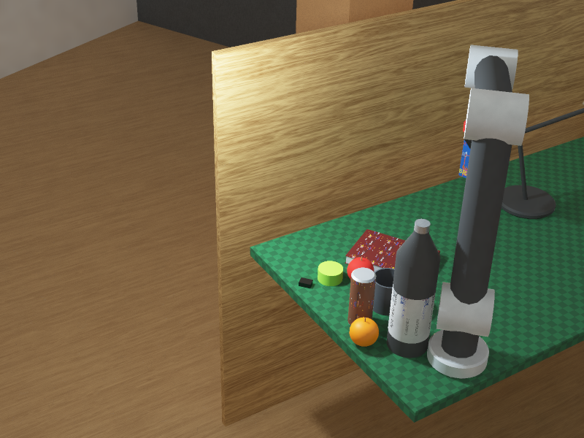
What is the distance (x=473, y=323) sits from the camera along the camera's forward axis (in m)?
1.708

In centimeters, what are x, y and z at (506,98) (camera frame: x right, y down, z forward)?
(38.3, -21.6, 155.3)

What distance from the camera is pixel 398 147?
247.3cm

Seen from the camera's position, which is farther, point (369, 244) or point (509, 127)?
point (369, 244)

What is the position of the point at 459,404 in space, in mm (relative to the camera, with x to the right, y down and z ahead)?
(533, 591, 2761)

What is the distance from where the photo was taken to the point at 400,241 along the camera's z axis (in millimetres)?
2145

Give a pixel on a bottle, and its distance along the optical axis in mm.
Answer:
(413, 293), 1731 mm

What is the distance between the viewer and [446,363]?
69.47 inches

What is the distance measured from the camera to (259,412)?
8.905 ft

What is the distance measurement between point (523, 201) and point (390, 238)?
42.4cm

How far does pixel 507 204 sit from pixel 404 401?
31.41 inches

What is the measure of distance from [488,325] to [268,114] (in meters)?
0.792

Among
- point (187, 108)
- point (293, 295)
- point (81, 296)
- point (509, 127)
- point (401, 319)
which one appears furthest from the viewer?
point (187, 108)

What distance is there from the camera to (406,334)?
1792 mm

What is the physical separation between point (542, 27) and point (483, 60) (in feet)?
2.572

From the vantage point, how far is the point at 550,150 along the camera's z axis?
260.6 cm

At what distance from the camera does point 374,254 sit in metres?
2.096

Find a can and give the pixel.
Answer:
(361, 294)

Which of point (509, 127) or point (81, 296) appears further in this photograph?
point (81, 296)
